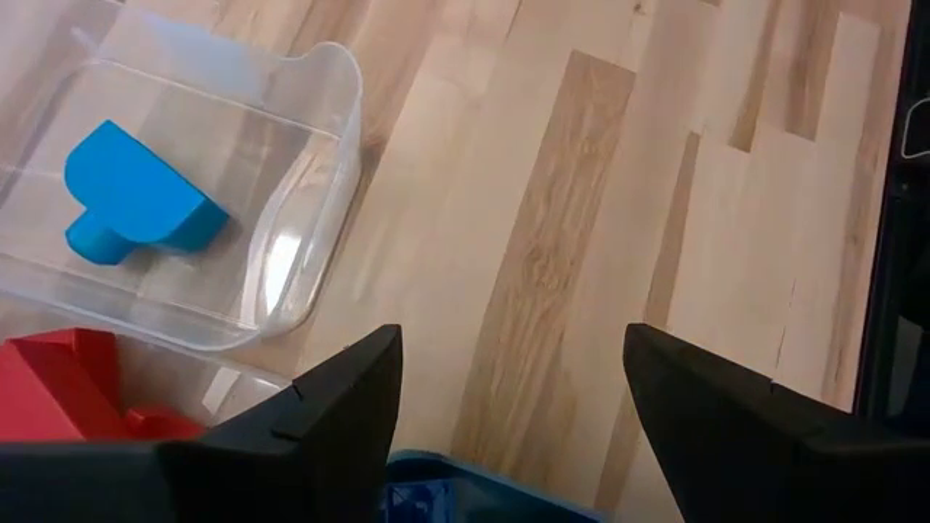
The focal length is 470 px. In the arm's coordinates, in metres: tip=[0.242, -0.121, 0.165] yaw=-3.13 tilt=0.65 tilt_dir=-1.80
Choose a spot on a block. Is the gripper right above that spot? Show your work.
Block: at (147, 208)
Where the gripper would land: (439, 378)
Gap right in the image ≈ -0.144 m
Gap up in the image ≈ 0.076 m
Image right, in the arm's axes = (cos(yaw), sin(yaw)) = (cos(-3.13), sin(-3.13)) = (-1.000, -0.012)
Image up, in the arm's axes = (-sin(yaw), cos(yaw)) = (0.012, -1.000)
Move = gap right × image right + gap up × image up = -0.144 × (-1.000, -0.012) + 0.076 × (0.012, -1.000) = (0.145, -0.074) m
Target = tip + move = (0.242, -0.121) + (0.145, -0.074) = (0.387, -0.195) m
Length of the move = √(0.145² + (-0.074)²) = 0.163 m
Lined up (within 0.02 m)? 0.163 ≥ 0.02, so no
